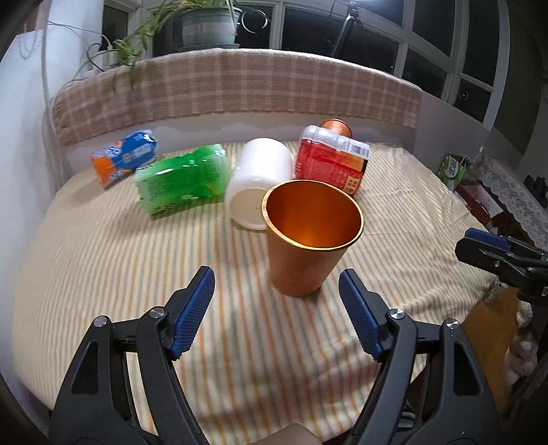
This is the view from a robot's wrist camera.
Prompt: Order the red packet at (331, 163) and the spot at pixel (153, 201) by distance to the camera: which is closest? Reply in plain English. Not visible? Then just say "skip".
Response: It looks like the spot at pixel (153, 201) is nearer.

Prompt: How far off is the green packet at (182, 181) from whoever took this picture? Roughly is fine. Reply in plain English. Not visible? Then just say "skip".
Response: The green packet at (182, 181) sits about 9 in away.

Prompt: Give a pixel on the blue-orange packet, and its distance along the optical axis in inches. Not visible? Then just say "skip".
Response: (125, 159), 11 in

